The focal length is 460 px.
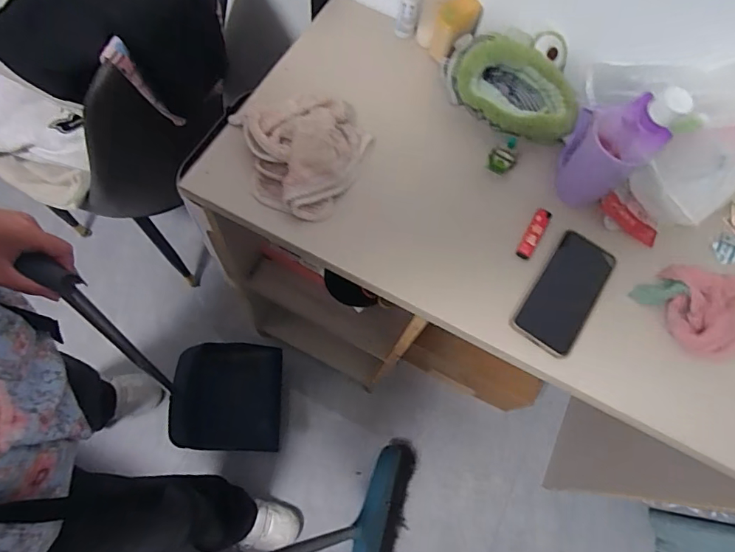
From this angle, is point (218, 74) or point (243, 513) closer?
point (218, 74)

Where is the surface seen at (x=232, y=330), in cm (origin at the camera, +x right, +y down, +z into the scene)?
(-40.5, 16.4, 137.7)

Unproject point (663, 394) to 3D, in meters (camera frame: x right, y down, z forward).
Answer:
(0.345, 0.138, 0.536)

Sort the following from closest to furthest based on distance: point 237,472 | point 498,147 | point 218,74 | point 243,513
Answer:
point 498,147
point 218,74
point 243,513
point 237,472

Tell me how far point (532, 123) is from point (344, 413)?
86.8 centimetres

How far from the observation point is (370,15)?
717mm

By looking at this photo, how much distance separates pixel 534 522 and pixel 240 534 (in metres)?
0.714

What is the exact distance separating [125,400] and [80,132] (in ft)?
2.156

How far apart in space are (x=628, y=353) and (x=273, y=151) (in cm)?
49.4

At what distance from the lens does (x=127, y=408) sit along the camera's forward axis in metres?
1.145

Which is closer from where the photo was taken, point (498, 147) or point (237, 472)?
point (498, 147)

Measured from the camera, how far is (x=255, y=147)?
583mm

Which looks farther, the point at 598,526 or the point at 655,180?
the point at 598,526

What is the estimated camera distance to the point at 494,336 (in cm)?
54.4

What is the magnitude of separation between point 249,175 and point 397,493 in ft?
2.825

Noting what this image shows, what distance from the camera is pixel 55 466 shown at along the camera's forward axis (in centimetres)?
47.5

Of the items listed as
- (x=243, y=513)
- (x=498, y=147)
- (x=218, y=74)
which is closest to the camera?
(x=498, y=147)

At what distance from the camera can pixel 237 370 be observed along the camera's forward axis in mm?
1047

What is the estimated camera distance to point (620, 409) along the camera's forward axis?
53.2 cm

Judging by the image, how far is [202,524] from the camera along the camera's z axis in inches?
31.31

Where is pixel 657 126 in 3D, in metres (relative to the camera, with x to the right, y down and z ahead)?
(0.312, -0.160, 0.495)

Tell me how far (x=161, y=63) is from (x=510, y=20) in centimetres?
53.1

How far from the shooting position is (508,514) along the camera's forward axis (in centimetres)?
115.1
